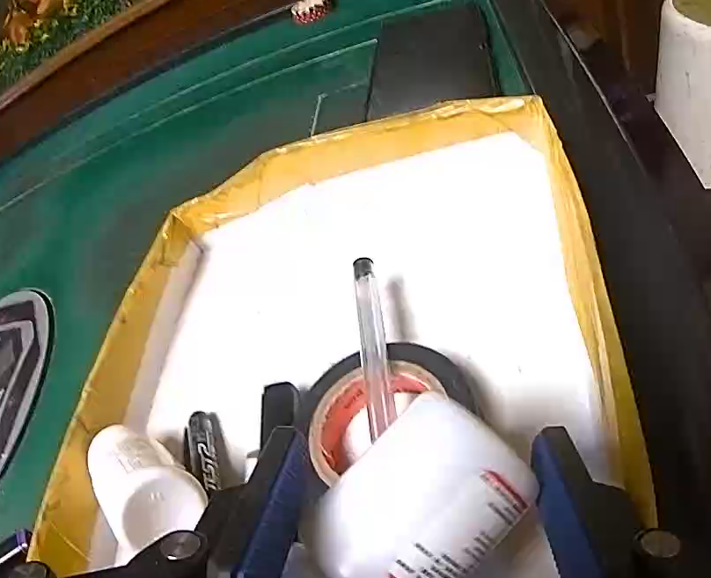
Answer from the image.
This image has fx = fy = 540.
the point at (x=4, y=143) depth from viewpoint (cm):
133.5
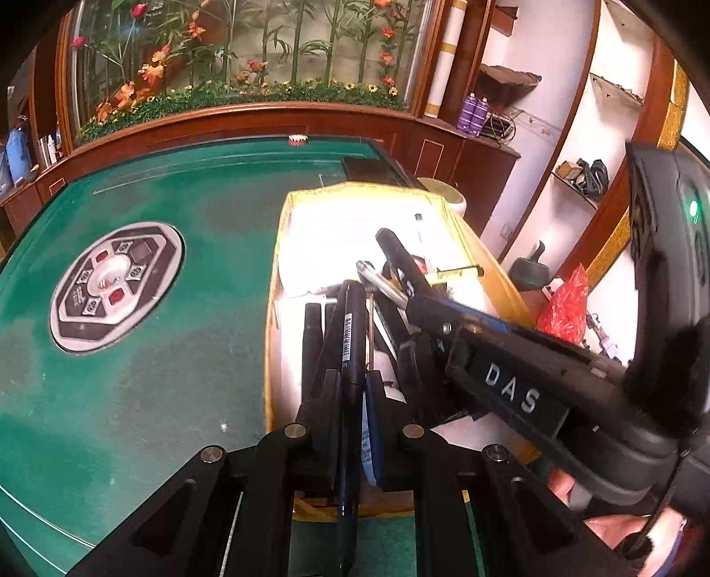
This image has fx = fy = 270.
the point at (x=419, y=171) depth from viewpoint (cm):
125.8
